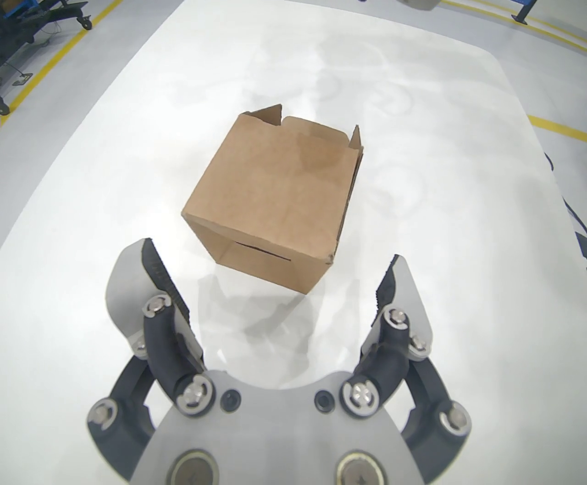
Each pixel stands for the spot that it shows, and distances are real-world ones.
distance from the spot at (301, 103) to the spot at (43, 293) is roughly 32.5cm
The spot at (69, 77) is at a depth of 124.1cm.
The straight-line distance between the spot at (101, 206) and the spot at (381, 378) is 25.3cm.
